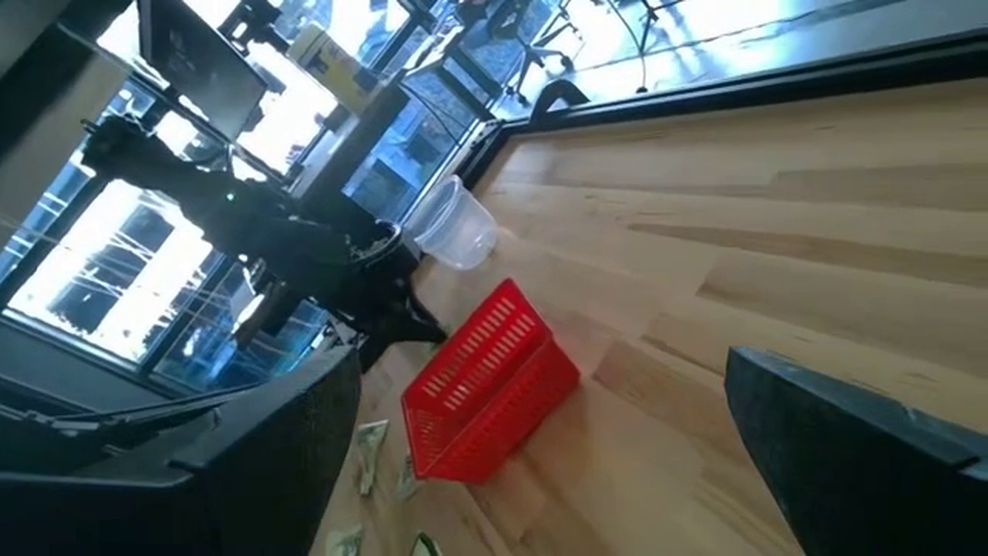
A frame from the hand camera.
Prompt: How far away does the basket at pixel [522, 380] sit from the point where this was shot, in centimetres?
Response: That's 36.4 centimetres.

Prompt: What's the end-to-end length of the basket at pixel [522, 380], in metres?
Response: It measures roughly 0.168 metres.

